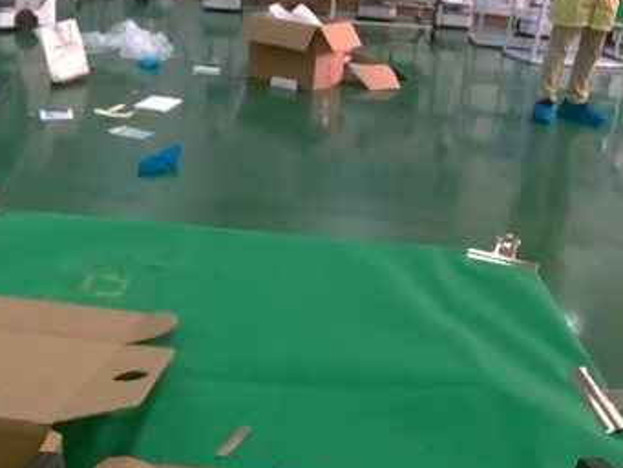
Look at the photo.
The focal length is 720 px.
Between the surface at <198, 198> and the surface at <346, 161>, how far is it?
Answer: Approximately 0.82m
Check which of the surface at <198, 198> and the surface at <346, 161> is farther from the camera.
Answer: The surface at <346, 161>
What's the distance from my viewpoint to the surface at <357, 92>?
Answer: Approximately 4.45m
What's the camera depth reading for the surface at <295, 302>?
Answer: Approximately 0.68m
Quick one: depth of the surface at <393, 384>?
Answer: Approximately 0.58m
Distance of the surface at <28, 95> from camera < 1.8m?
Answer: No
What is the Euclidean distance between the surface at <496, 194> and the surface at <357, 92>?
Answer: Approximately 1.60m
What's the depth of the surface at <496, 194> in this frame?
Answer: Approximately 3.11m
